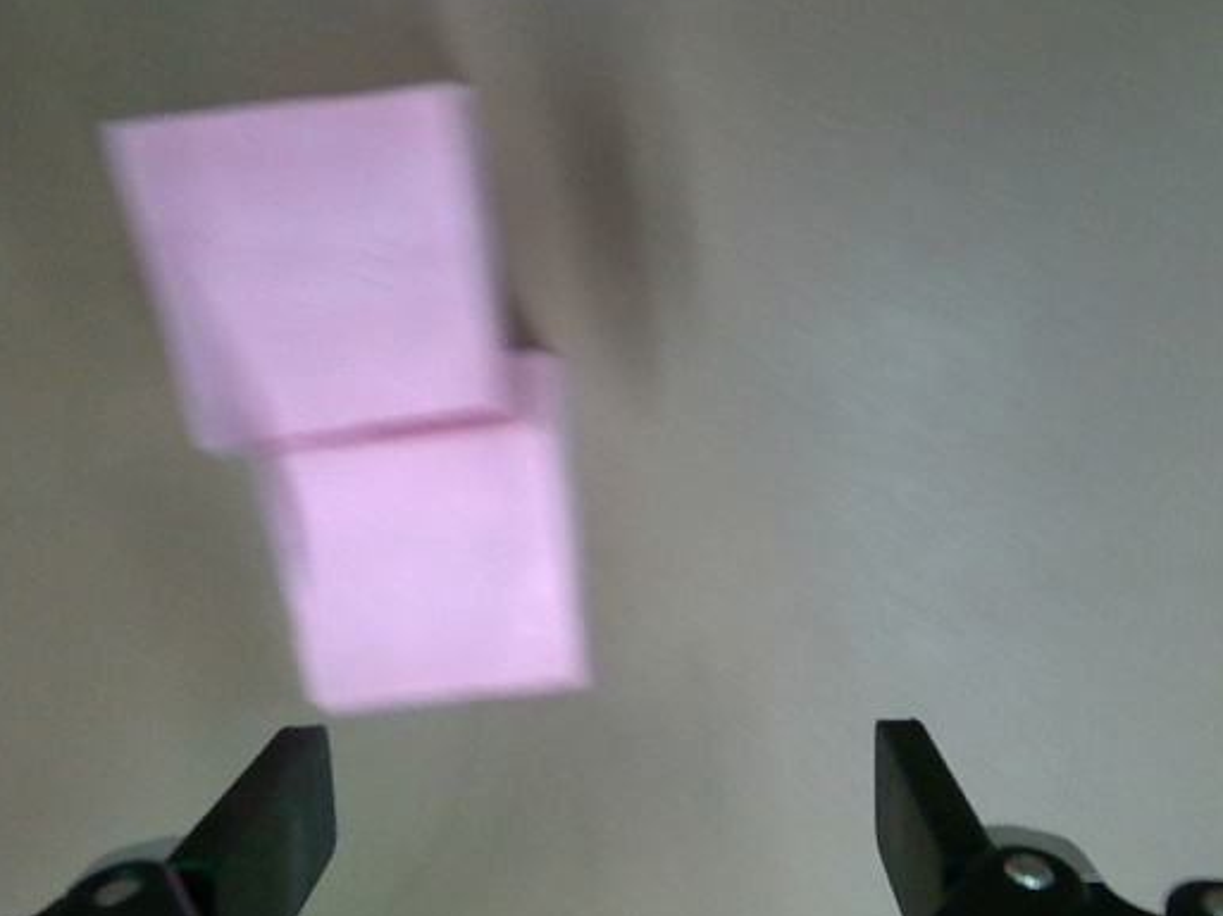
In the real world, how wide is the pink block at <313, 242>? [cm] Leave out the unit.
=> 6.3
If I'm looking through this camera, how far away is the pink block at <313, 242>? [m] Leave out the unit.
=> 0.170
